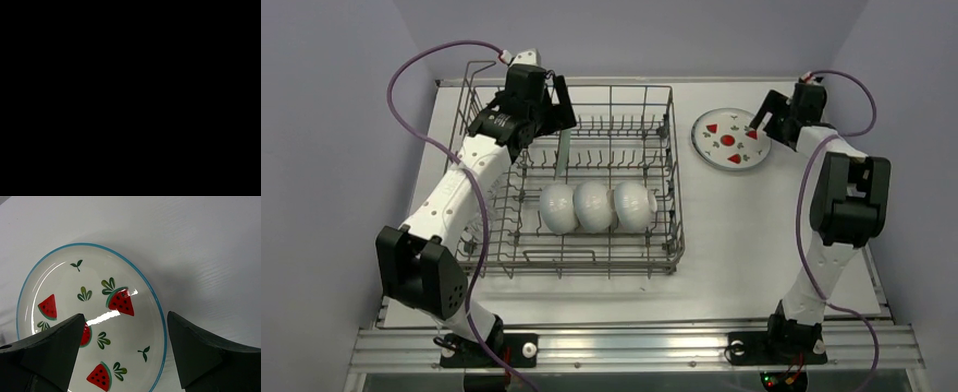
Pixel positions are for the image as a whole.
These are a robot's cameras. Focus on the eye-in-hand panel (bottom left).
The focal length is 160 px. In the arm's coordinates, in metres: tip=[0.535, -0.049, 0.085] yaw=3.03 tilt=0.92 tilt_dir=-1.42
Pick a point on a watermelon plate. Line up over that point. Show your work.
Watermelon plate: pixel (98, 314)
Spot straight below the gripper: (135, 312)
Error right in the picture ≈ -0.048 m
Error up in the picture ≈ -0.003 m
Picture right, in the arm's axes = (cos(yaw), sin(yaw)) = (cos(3.03), sin(3.03)) = (-0.994, 0.111)
Picture up, in the arm's axes = (-sin(yaw), cos(yaw)) = (-0.111, -0.994)
Move = error right × picture right + error up × picture up = -0.048 × (-0.994, 0.111) + (-0.003) × (-0.111, -0.994) = (0.048, -0.002) m
Goal = tip + move = (0.535, -0.049) + (0.048, -0.002) = (0.583, -0.051) m
Length of the move = √(0.048² + (-0.002)²) = 0.048 m
Already lined up (within 0.02 m)? 0.048 ≥ 0.02, so no
